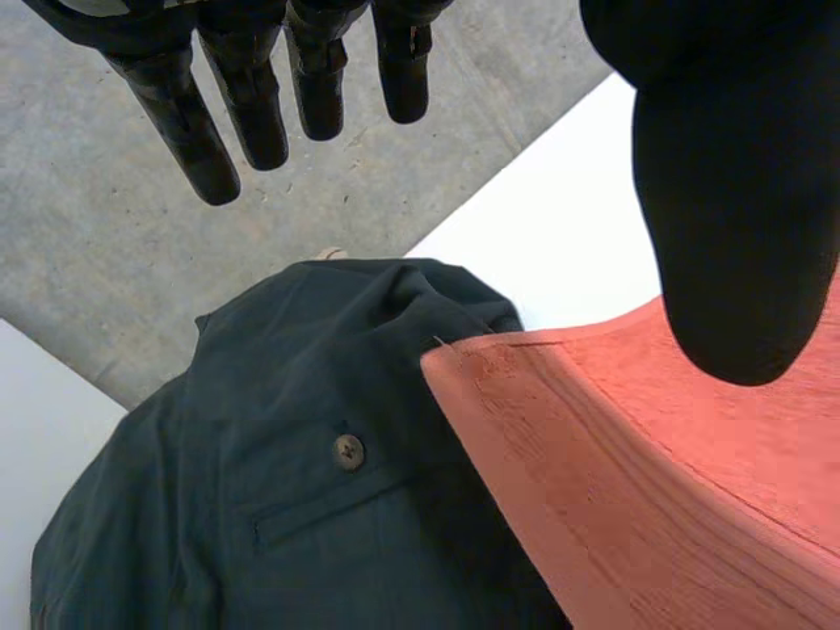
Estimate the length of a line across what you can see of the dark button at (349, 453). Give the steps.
Actual span ≈ 1.6 cm
Opposite edges: (349, 435), (349, 471)
Span in pixels = 471 − 435 = 36 px
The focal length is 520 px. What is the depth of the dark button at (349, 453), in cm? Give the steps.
Depth = focal length × actual span / span in pixels = 520 × 1.6 / 36 = 23.1 cm
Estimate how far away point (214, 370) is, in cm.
29.3
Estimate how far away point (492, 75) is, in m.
0.613
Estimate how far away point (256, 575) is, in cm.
22.4
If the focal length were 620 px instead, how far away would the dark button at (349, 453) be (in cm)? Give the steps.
Depth = focal length × actual span / span in pixels = 620 × 1.6 / 36 = 27.6 cm
